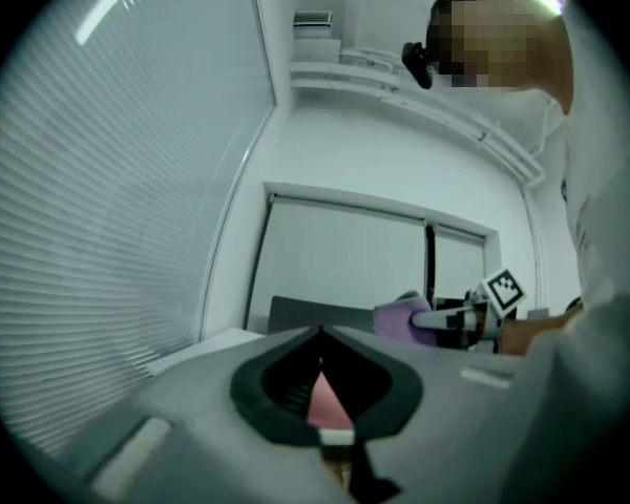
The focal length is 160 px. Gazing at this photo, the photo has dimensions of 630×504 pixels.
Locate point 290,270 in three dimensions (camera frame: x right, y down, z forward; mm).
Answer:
(-181, 136, 1146)

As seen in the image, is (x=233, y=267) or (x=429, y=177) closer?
(x=233, y=267)

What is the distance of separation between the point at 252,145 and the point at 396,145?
129.2 cm

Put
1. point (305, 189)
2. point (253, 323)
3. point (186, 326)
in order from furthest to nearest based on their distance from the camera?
point (305, 189)
point (253, 323)
point (186, 326)

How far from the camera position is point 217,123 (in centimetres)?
54.8

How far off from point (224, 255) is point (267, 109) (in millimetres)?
1131

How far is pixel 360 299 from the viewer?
1.105 metres

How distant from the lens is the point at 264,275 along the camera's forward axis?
1135mm

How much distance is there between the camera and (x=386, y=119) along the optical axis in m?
1.361

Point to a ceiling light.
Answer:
(99, 13)

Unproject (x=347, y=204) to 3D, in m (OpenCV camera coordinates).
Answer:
(0.268, -0.399, 1.274)

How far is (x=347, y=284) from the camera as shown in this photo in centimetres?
113.0

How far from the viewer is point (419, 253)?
3.896 ft

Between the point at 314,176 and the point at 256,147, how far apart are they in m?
0.472

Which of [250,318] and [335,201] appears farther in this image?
[335,201]

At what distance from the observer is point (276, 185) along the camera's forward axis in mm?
1167

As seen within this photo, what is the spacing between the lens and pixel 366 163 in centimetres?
118.8

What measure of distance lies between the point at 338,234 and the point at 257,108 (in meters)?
1.095
